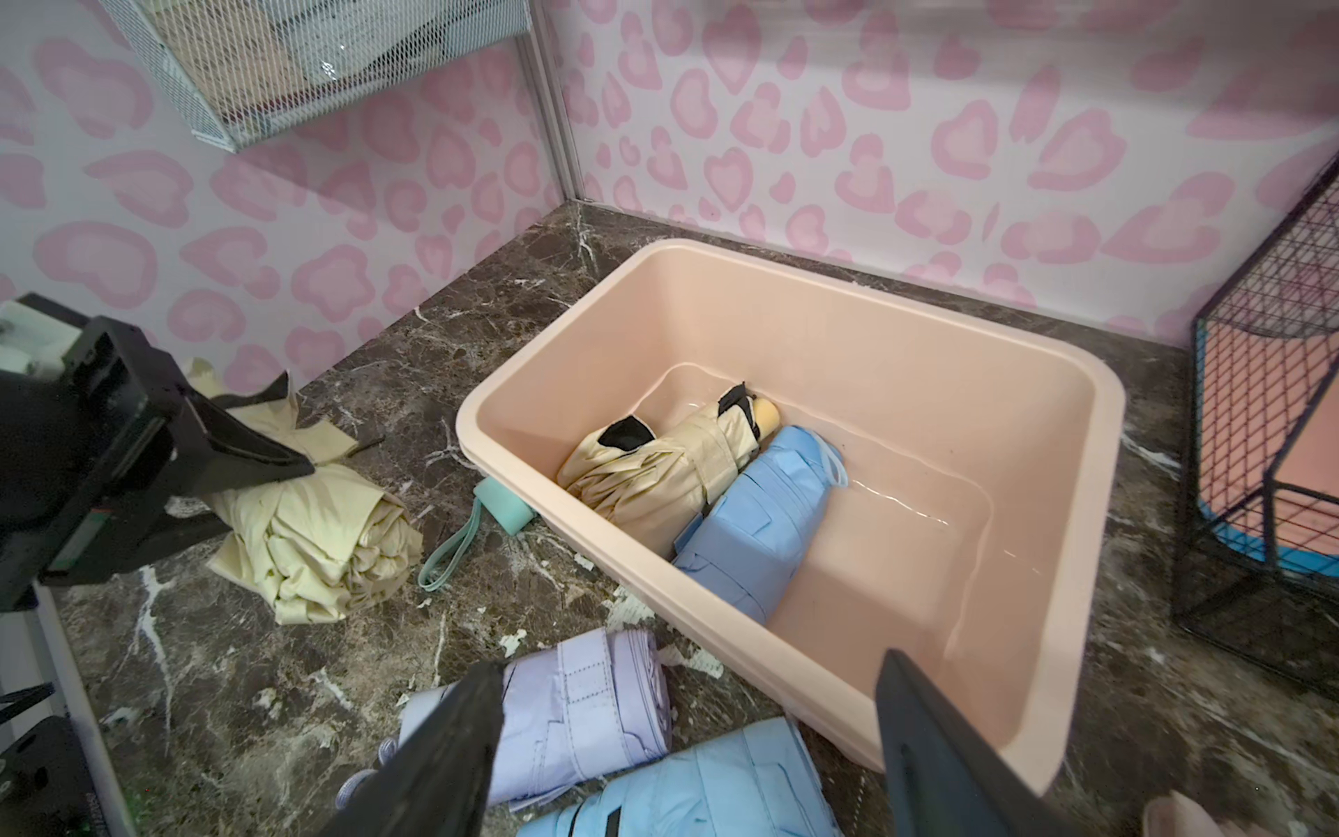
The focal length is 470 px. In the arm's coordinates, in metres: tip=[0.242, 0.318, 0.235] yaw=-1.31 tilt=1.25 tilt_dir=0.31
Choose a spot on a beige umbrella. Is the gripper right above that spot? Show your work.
Beige umbrella: pixel (648, 480)
Going straight down, the gripper lands at: (727, 822)
Offset right in the image ~ -0.035 m
Offset up in the image ~ 0.157 m
Image right, in the arm's axes = (cos(yaw), sin(yaw)) = (cos(-1.31), sin(-1.31)) = (0.258, -0.966)
Image up, in the arm's axes = (-sin(yaw), cos(yaw)) = (0.966, 0.258)
Move = offset right * image right + offset up * image up = -0.035 * (0.258, -0.966) + 0.157 * (0.966, 0.258) = (0.143, 0.074) m
Goal = tip + move = (0.242, 0.318) + (0.143, 0.074) = (0.385, 0.392) m
Distance to move = sqrt(0.143**2 + 0.074**2) = 0.161 m
Lined up (within 0.02 m)? 0.161 >= 0.02, so no
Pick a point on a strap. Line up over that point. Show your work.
Strap: pixel (593, 722)
Going straight down, the gripper lands at: (727, 822)
Offset right in the image ~ -0.071 m
Offset up in the image ~ 0.042 m
Image right, in the arm's axes = (cos(yaw), sin(yaw)) = (cos(-1.31), sin(-1.31)) = (0.258, -0.966)
Image up, in the arm's axes = (-sin(yaw), cos(yaw)) = (0.966, 0.258)
Move = offset right * image right + offset up * image up = -0.071 * (0.258, -0.966) + 0.042 * (0.966, 0.258) = (0.022, 0.079) m
Goal = tip + move = (0.242, 0.318) + (0.022, 0.079) = (0.264, 0.397) m
Distance to move = sqrt(0.022**2 + 0.079**2) = 0.082 m
Lined up already (within 0.02 m)? 0.082 >= 0.02, so no
